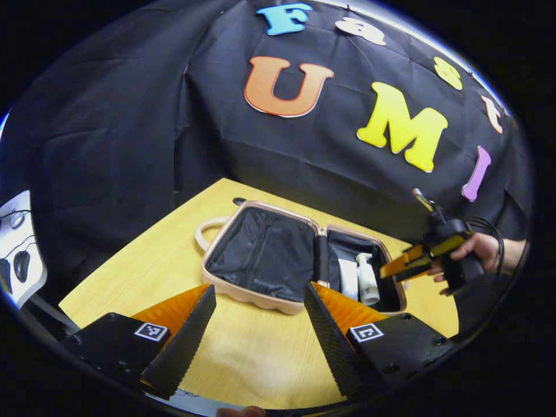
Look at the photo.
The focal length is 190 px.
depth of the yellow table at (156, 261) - 271 mm.
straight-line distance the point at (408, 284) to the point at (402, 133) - 573 mm.
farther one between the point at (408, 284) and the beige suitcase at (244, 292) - The point at (408, 284).
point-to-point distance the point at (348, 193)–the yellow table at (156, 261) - 619 mm.
